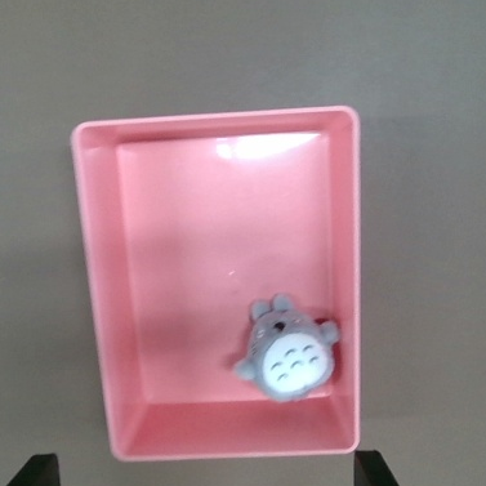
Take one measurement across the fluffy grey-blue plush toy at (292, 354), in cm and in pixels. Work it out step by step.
Physical size ≈ 9.1 cm
Edges: (252, 332), (331, 376)
Apparent size = √((331 - 252)² + (376 - 332)²) = 90 px
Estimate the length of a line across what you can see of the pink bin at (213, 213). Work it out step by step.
Physical size ≈ 24.4 cm
Edges: (91, 291), (359, 278)
Apparent size = √((359 - 91)² + (291 - 278)²) = 268 px
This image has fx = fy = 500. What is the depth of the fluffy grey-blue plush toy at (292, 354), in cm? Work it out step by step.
Depth = focal length · physical size / apparent size = 500 · 9.1 / 90 = 50.6 cm
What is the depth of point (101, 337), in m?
0.464
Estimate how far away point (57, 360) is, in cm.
57.0
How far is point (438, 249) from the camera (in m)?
0.530
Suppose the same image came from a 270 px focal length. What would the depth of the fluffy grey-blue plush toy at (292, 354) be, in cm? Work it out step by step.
Depth = focal length · physical size / apparent size = 270 · 9.1 / 90 = 27.3 cm
